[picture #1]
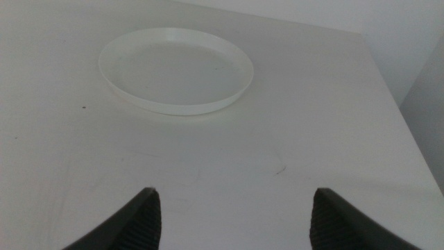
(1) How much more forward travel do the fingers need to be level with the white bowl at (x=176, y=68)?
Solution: 0.308 m
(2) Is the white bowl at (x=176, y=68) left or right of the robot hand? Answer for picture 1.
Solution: left
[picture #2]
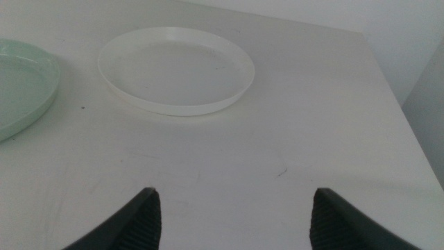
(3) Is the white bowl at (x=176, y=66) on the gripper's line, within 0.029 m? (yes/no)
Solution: no
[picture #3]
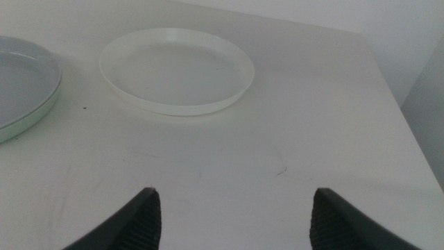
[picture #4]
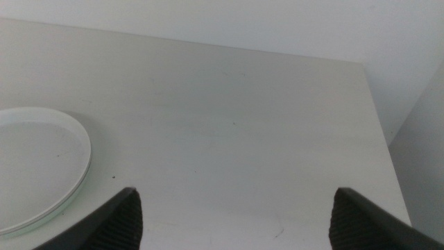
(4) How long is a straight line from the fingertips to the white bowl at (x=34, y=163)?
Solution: 0.375 m
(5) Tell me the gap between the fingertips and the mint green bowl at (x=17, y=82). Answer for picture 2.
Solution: 0.332 m
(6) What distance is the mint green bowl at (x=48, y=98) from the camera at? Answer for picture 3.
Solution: 0.316 m
